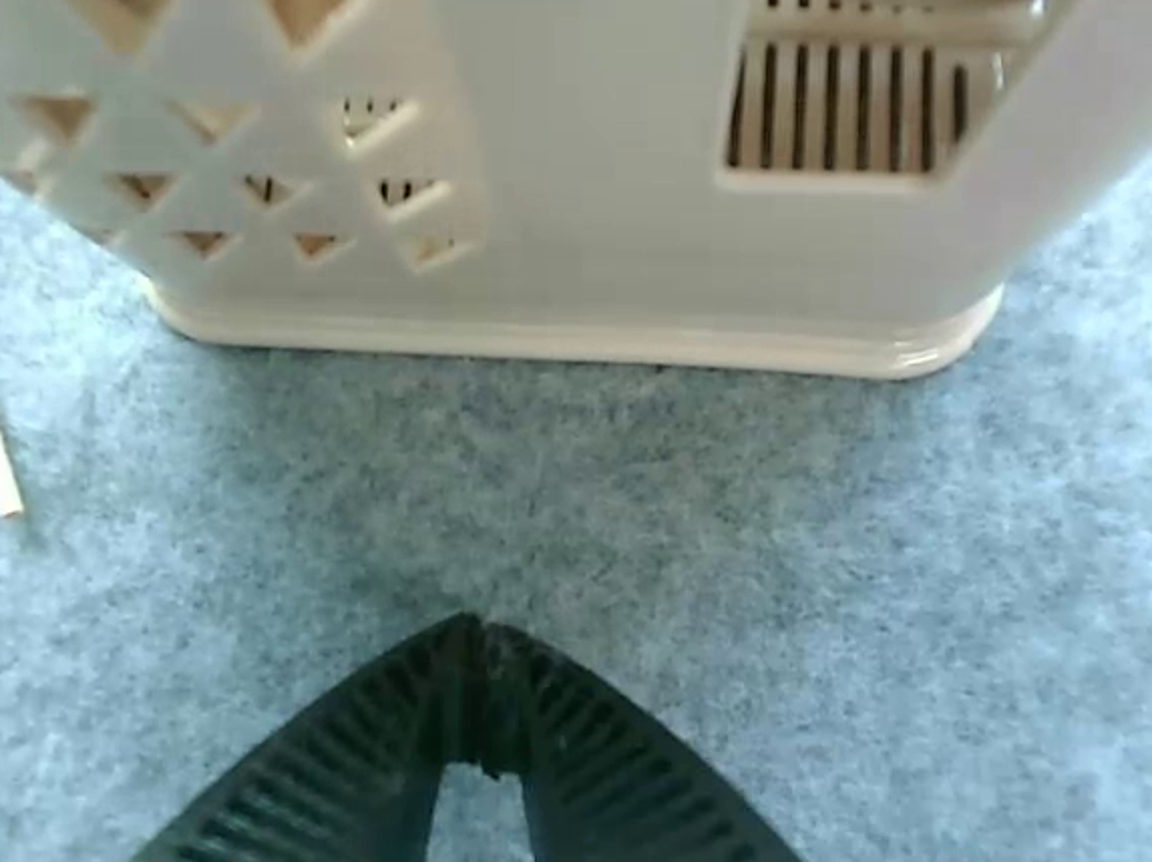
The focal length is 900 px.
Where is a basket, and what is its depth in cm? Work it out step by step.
Pixel: (580, 169)
Opposite edges: (9, 182), (1112, 182)
Size in the image = 1112 − 9 = 1103 px
Physical size ≈ 12.4 cm
Depth = focal length × physical size / size in the image = 900 × 12.4 / 1103 = 10.1 cm
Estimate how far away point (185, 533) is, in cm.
15.1
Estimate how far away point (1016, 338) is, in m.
0.14
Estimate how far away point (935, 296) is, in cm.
12.2
